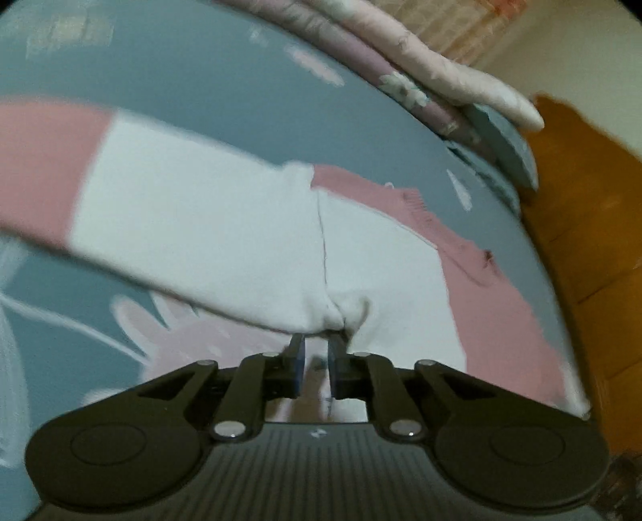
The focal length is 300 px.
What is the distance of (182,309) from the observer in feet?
0.467

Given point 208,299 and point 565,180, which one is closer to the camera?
point 208,299

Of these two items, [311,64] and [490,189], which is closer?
[311,64]

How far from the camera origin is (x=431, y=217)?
1.199ft

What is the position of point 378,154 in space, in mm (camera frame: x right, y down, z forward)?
(87, -168, 399)

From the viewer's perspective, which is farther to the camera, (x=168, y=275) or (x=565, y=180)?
(x=565, y=180)

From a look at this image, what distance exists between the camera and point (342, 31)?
24.41 inches

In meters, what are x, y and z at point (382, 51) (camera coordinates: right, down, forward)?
(0.186, -0.623, 0.668)

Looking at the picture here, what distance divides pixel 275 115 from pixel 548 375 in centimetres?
56.5

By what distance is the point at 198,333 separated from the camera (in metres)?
0.141

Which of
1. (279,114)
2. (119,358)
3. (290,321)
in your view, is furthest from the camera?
(279,114)

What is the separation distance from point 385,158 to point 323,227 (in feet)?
0.779

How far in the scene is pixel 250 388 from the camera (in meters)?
0.079

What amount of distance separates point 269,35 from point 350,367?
27.33 inches

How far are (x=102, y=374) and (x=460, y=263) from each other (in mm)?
372

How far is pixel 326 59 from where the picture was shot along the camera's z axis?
606mm

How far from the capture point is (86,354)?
0.333ft

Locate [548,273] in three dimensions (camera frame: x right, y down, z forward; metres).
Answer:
(0.762, 0.003, 0.772)

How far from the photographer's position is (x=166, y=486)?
0.138ft

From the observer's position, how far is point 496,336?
31.4 centimetres

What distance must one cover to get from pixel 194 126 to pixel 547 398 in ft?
1.886

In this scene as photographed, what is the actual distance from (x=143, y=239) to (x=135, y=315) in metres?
0.042

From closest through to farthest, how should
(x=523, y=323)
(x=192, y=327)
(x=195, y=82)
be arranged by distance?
(x=192, y=327)
(x=195, y=82)
(x=523, y=323)
